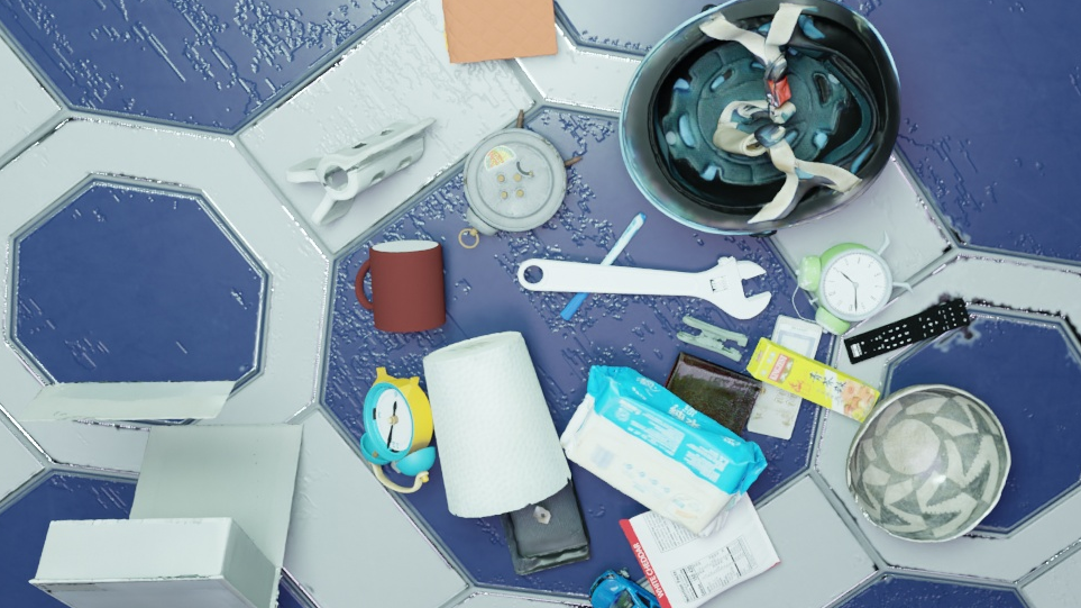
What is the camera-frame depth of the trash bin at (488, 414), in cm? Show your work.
Edge pixels: (473, 338), (512, 512)
Physical span parallel to the image plane: about 18.6 cm
Apparent span = sqrt((512 - 473)^2 + (512 - 338)^2) = 178 px
Focal length: about 1030 px
Depth = focal length * physical span / apparent span = 1030 * 18.6 / 178 = 107.6 cm
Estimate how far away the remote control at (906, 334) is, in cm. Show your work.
Edge pixels: (847, 352), (967, 309)
Physical span parallel to the image plane: about 14.1 cm
Apparent span = sqrt((967 - 847)^2 + (352 - 309)^2) = 127 px
Depth = focal length * physical span / apparent span = 1030 * 14.1 / 127 = 114.4 cm
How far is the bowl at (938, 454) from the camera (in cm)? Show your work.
Edge pixels: (846, 464), (1011, 464)
Physical span parallel to the image plane: about 18.2 cm
Apparent span = 1011 - 846 = 165 px
Depth = focal length * physical span / apparent span = 1030 * 18.2 / 165 = 113.6 cm
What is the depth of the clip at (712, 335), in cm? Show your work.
Edge pixels: (682, 319), (747, 343)
Physical span parallel to the image plane: about 7.6 cm
Apparent span = sqrt((747 - 682)^2 + (343 - 319)^2) = 69 px
Depth = focal length * physical span / apparent span = 1030 * 7.6 / 69 = 113.4 cm
